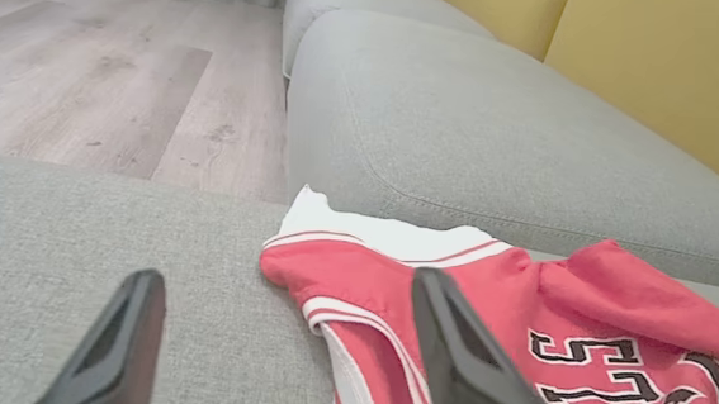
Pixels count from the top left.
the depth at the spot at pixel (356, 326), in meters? 0.249m
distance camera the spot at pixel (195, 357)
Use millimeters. 241mm
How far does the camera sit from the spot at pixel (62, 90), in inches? 60.1in
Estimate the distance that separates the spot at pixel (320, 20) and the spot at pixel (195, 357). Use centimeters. 131.2cm
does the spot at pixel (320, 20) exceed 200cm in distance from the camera Nope
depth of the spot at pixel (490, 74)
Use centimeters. 110.4cm
